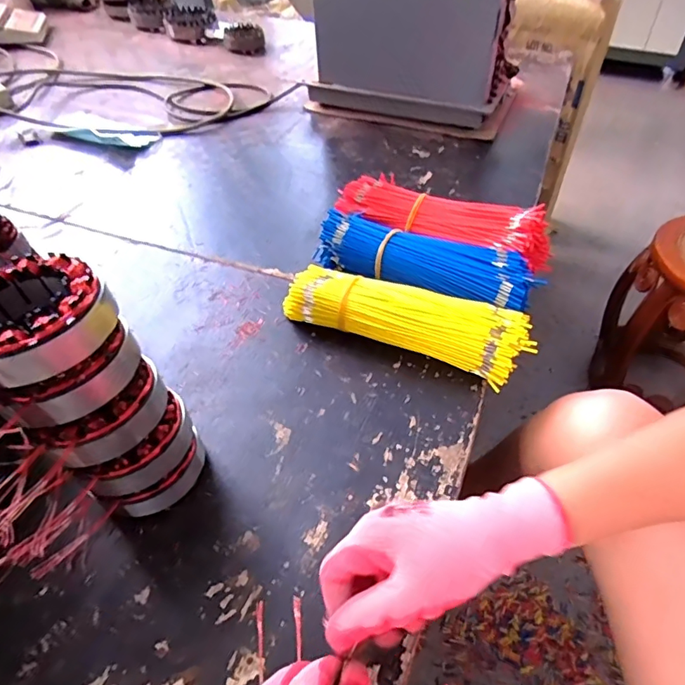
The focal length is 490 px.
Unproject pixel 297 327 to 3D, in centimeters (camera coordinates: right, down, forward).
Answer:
(-4.6, -1.5, 53.9)

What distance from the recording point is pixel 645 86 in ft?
7.10

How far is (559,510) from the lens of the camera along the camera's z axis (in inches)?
10.59

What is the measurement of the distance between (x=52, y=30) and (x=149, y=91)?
1.572 ft

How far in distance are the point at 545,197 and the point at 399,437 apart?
4.028ft

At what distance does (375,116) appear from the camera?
86.6 centimetres

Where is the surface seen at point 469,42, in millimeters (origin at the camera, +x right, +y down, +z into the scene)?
(190, -442, 741)

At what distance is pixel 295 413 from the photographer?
1.522ft

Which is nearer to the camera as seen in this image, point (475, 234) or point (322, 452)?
point (322, 452)

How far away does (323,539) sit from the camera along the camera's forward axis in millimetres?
377

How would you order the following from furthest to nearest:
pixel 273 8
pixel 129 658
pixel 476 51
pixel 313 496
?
pixel 273 8
pixel 476 51
pixel 313 496
pixel 129 658

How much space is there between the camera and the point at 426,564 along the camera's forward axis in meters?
0.27

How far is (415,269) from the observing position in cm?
53.0

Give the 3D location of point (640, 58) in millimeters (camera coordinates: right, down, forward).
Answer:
(1368, -1298, 2213)

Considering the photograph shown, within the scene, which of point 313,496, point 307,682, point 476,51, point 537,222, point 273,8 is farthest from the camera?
point 273,8

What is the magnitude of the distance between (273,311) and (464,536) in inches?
13.92

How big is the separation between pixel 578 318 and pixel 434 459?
1.03 metres

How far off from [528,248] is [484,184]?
248 mm

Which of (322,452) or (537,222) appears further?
(537,222)

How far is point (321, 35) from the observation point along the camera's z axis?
85.1cm

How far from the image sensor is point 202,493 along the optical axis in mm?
417

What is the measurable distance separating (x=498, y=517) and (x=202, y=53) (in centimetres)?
120.9

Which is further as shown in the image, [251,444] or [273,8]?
[273,8]
